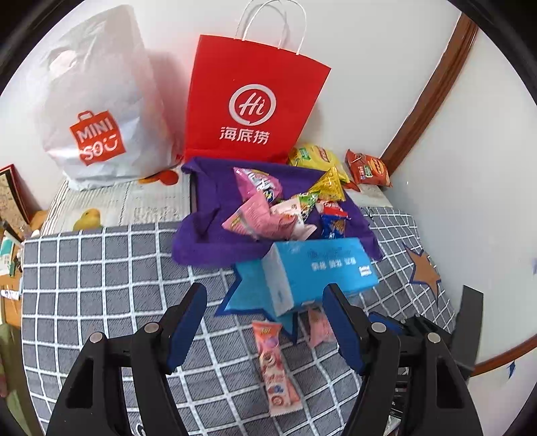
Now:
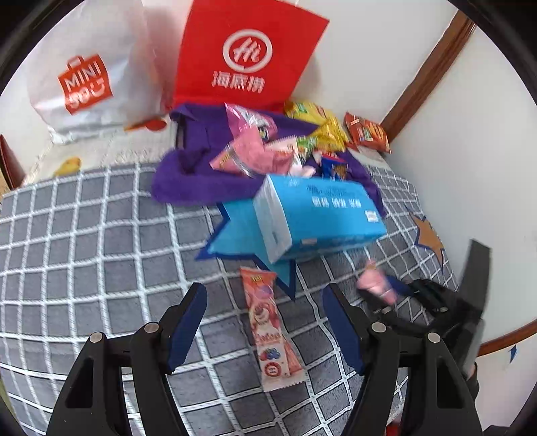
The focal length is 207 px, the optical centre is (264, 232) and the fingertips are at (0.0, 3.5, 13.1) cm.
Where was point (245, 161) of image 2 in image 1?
[253, 226]
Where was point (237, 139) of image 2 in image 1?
[246, 203]
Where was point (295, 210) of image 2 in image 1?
[297, 276]
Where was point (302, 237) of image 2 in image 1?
[302, 300]
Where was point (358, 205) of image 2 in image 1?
[353, 262]
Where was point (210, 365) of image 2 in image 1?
[229, 397]
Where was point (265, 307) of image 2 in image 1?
[272, 354]
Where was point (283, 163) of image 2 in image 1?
[287, 226]
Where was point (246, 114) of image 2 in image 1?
[253, 177]
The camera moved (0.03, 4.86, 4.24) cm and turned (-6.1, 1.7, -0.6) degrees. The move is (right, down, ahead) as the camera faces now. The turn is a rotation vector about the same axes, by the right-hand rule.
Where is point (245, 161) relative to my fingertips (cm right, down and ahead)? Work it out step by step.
In image 1: (253, 226)
Lens distortion: too large to triangulate
Depth ≈ 23.9 cm
Right of the camera ≈ -2.3 cm
Down from the camera ≈ -8.7 cm
From the fingertips = (right, down, depth) - fingertips = (-2.3, -8.7, 23.9) - (0.0, 3.5, 13.1) = (-2.3, -12.2, 10.8) cm
Between the fingers? no
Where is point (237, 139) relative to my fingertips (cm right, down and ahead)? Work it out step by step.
In image 1: (246, 203)
Lens distortion: too large to triangulate
Depth ≈ 24.9 cm
Right of the camera ≈ -3.5 cm
Down from the camera ≈ -12.2 cm
From the fingertips = (right, down, depth) - fingertips = (-3.5, -12.2, 24.9) - (0.0, 3.5, 13.1) = (-3.5, -15.7, 11.8) cm
Between the fingers? no
